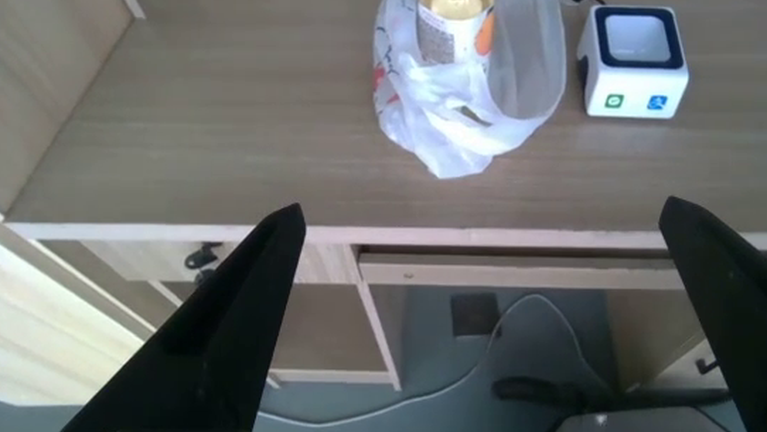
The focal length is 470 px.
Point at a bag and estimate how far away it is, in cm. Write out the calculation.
Pixel: (511, 95)
Edge pixels: (375, 75), (565, 75)
Apparent size = 565 − 375 = 190 px
Actual size ≈ 20.5 cm
Depth = focal length × actual size / apparent size = 470 × 20.5 / 190 = 50.7 cm
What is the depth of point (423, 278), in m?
0.566
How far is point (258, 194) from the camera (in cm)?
45.9
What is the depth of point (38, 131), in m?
0.483
